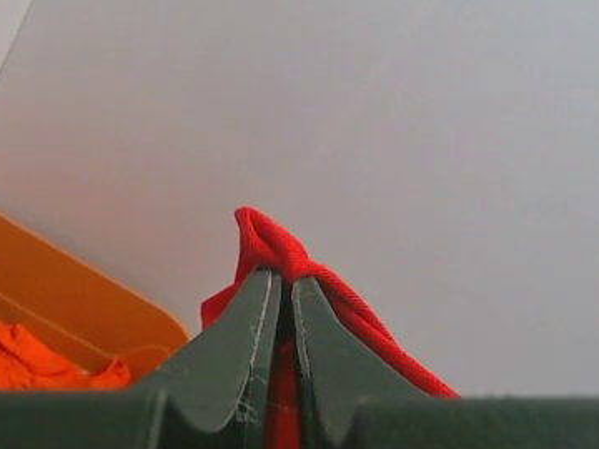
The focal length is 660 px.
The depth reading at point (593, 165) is 80.2 cm.
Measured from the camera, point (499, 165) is 80.8 cm away.
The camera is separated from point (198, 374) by 8.6 cm.
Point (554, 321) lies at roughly 88.8 cm from the camera.
